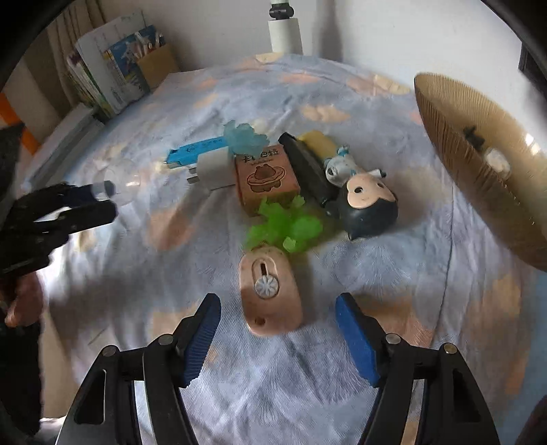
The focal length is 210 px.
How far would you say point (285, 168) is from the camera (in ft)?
0.48

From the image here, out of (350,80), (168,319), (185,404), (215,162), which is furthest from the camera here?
(350,80)

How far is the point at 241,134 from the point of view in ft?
0.48

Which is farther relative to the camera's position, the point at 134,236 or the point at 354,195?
the point at 134,236

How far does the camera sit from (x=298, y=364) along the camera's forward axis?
4.11 inches

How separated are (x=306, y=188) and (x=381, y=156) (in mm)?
89

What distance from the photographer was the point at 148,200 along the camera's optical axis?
179mm

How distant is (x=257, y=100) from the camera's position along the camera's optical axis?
21.7cm

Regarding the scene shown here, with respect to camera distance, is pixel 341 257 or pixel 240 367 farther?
pixel 341 257

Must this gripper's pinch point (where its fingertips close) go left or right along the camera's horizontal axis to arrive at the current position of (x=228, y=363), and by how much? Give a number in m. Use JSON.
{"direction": "left", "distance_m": 0.029}

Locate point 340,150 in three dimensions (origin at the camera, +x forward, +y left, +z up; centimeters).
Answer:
(13.5, -4.6, 6.6)

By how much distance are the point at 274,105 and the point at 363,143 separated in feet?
0.38

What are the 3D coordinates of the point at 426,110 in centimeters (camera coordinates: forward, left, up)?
(10.5, -11.4, 10.0)

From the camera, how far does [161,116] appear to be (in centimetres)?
27.1

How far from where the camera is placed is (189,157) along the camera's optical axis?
0.606 feet

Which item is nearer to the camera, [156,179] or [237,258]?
[237,258]

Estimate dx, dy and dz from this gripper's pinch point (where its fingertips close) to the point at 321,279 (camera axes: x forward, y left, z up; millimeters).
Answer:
(-4, -27, 14)

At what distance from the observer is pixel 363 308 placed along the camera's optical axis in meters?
0.11

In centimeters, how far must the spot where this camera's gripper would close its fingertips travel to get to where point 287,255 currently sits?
2.9

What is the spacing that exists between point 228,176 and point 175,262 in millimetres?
77

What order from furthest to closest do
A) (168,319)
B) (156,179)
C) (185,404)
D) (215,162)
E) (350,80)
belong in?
(350,80)
(156,179)
(215,162)
(168,319)
(185,404)

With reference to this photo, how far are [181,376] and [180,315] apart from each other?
0.08m

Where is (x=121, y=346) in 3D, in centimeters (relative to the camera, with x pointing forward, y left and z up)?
(11.7, 12.0, -8.1)

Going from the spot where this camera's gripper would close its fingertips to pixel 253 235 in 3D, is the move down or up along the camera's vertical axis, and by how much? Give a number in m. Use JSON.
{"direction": "up", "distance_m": 0.041}

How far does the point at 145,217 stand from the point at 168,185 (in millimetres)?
38

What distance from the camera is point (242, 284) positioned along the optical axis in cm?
11.7

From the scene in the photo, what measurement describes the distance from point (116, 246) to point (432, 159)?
32.3 cm
